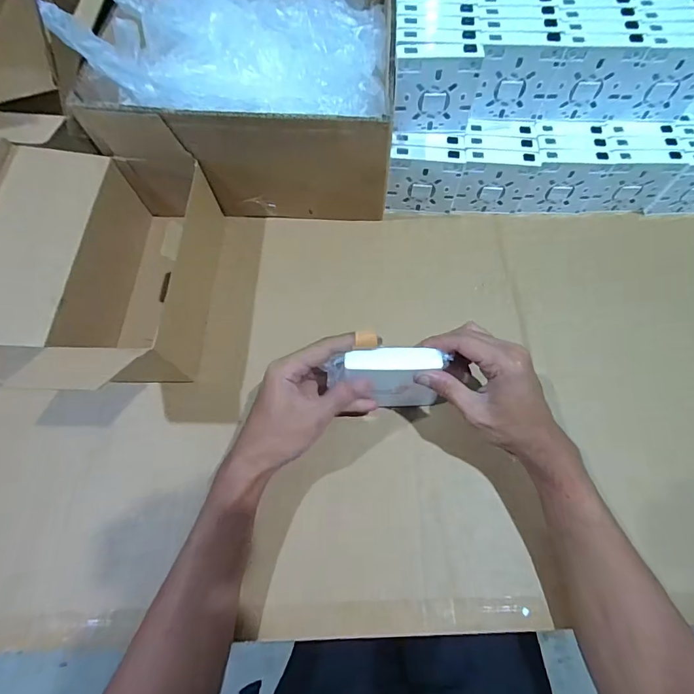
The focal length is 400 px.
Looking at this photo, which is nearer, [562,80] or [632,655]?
[632,655]

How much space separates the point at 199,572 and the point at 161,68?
492 mm

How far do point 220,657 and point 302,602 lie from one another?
71 millimetres

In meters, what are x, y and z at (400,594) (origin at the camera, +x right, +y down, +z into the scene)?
(0.049, 0.215, 0.362)

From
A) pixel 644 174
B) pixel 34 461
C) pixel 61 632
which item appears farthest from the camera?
pixel 644 174

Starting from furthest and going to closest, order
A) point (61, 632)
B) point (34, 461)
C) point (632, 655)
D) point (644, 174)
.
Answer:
point (644, 174), point (34, 461), point (61, 632), point (632, 655)

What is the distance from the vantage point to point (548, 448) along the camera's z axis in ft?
1.054

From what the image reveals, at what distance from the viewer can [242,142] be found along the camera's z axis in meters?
0.403

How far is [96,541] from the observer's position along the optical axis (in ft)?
1.273

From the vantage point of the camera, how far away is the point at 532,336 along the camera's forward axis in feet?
1.495

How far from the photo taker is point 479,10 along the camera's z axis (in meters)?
0.399

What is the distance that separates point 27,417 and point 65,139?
29.6cm

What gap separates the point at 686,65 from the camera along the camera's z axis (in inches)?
15.42

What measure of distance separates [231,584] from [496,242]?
458 millimetres

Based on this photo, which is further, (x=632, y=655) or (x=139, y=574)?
(x=139, y=574)

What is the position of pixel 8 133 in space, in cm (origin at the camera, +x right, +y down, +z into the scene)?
(-35.1, -22.5, 43.4)

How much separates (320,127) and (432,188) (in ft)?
0.543

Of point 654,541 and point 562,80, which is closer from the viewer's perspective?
point 654,541

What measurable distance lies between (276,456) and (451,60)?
15.96 inches

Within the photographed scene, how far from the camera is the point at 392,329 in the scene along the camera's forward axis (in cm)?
45.8

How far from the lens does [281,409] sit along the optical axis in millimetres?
336

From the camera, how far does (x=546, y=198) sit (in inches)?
19.42

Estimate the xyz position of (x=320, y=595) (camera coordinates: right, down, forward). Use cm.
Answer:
(-2.1, 21.5, 36.5)
